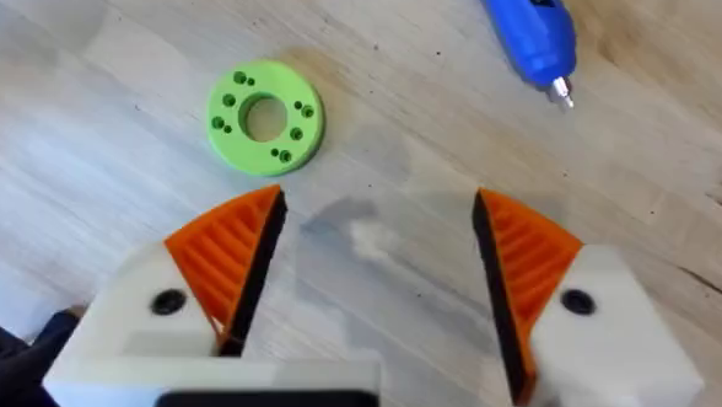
Between the blue screwdriver at (533, 27) and the lime-green disc at (264, 118), what's the distance? Use a full sentence.
=> The actual distance between the blue screwdriver at (533, 27) and the lime-green disc at (264, 118) is close to 212 millimetres.
Estimate how far from the lens the lime-green disc at (264, 118) is. Use a full sentence.
=> Seen from the camera, the lime-green disc at (264, 118) lies at a depth of 357 millimetres.
depth from camera for pixel (154, 71)
Use a full sentence.
=> Pixel (154, 71) appears at a camera distance of 363 millimetres.
Next, the distance between pixel (154, 71) and pixel (414, 387). Use a full sentence.
=> In the real scene, pixel (154, 71) and pixel (414, 387) are separated by 330 millimetres, point to point.
Where along the depth axis is the blue screwdriver at (533, 27), counting from the camera? Use a full sentence.
=> The range from the camera to the blue screwdriver at (533, 27) is 319 millimetres.
the depth at pixel (515, 51)? Use a full sentence.
=> The depth at pixel (515, 51) is 335 millimetres.
